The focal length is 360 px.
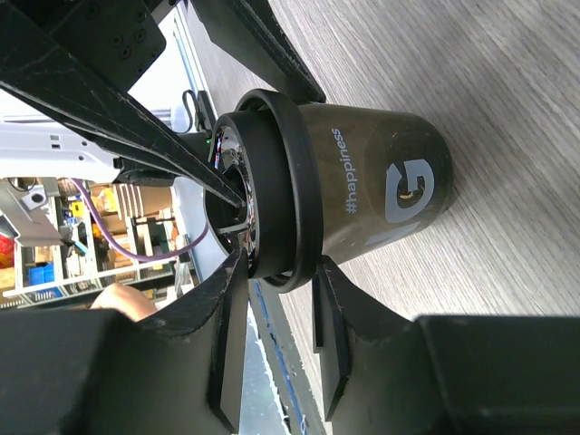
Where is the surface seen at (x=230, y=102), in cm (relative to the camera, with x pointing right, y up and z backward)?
(-7.8, 14.7, -45.7)

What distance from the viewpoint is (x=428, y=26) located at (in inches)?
6.91

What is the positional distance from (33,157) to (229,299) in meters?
0.400

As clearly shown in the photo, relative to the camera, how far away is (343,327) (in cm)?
7.1

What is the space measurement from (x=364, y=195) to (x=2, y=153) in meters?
0.404

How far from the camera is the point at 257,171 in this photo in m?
0.121

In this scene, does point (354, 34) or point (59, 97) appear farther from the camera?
point (354, 34)

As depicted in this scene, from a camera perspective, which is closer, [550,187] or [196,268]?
[550,187]

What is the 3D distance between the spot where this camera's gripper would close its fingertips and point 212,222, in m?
0.049

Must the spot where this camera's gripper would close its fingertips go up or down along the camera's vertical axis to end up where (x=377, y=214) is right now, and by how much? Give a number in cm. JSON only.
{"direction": "up", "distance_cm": 1.9}

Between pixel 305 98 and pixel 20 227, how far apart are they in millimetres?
959

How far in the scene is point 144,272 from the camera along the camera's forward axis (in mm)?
3726

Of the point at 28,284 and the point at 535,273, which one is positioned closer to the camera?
the point at 535,273

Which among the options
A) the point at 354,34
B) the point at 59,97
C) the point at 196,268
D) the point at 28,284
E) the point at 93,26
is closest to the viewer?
the point at 59,97

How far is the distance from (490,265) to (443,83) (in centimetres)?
9.1

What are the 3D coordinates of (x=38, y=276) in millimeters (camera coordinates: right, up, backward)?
(-2330, -551, -3235)

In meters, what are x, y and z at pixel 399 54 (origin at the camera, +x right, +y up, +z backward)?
(0.060, 0.090, -0.195)

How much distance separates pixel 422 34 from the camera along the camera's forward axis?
17.9cm

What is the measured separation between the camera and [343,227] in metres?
0.134

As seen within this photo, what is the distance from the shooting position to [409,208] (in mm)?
156

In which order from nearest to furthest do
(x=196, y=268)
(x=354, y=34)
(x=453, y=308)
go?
(x=453, y=308) < (x=354, y=34) < (x=196, y=268)

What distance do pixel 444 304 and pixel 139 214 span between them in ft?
2.802

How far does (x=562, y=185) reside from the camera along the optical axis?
13.4 centimetres

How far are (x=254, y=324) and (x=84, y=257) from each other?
357.9 centimetres

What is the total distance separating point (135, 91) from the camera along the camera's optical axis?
760mm

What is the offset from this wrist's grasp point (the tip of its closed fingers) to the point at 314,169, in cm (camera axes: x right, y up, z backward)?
(1.1, 3.4, 3.0)

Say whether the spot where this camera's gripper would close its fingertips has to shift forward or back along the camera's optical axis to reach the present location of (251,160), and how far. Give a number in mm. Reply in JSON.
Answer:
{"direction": "back", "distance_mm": 27}
